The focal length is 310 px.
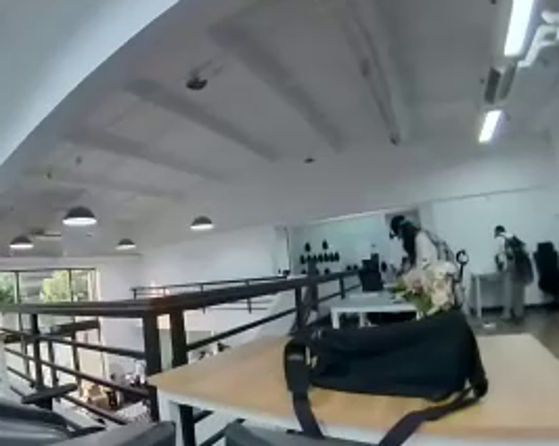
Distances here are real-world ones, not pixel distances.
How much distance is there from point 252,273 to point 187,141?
3.20m

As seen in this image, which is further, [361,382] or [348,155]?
[348,155]

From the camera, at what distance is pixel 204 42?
132.53 inches

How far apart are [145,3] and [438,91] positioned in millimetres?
4716

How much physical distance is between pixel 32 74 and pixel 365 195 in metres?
6.12

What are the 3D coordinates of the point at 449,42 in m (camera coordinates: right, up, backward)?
(2.070, 2.137, -3.540)

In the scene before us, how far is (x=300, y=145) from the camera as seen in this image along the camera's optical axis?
6607 millimetres

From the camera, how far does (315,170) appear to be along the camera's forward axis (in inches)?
283.83

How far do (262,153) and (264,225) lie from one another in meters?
1.66

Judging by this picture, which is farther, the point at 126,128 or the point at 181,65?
the point at 126,128

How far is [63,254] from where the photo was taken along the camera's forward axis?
615.0 centimetres

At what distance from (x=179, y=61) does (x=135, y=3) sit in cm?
258.3

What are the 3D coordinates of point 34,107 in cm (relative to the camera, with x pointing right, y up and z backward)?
(-157.0, 84.3, -167.7)

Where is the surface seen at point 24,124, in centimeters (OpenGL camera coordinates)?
(-172.1, 76.7, -173.4)

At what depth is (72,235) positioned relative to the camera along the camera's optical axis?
6326 mm

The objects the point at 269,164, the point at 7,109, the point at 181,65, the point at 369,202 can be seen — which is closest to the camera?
the point at 7,109

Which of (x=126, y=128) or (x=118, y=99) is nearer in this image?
(x=118, y=99)

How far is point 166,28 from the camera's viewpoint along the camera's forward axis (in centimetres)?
121.4

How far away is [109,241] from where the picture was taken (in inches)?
269.64

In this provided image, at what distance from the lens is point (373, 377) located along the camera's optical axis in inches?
28.34

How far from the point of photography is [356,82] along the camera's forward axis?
458.7 centimetres

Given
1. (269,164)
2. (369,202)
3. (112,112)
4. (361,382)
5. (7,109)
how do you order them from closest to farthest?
1. (361,382)
2. (7,109)
3. (112,112)
4. (369,202)
5. (269,164)

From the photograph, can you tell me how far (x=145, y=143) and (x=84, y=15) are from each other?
398.7 cm
